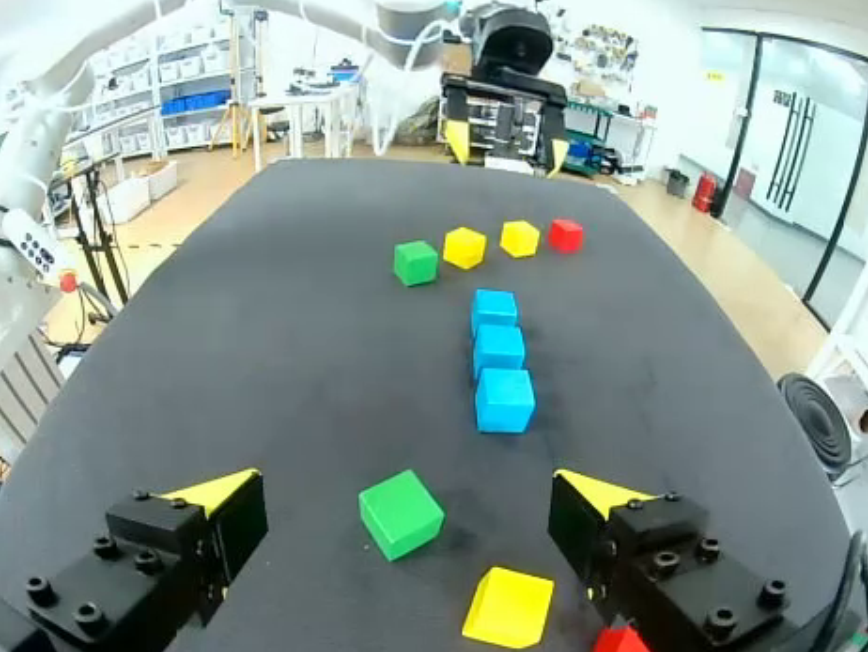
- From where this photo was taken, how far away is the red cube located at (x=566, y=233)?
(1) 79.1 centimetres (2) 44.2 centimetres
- 2
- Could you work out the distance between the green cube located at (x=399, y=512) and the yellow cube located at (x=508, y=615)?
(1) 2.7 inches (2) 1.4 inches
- 1
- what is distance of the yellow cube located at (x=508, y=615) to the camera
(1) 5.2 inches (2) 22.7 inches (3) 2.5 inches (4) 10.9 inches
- 1
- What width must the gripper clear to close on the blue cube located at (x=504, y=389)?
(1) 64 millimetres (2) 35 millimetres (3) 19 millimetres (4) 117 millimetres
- 2
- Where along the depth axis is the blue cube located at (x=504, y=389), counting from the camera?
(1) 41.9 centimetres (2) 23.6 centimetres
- 2
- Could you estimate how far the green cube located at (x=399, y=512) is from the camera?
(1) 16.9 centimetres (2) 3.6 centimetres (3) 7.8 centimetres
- 1
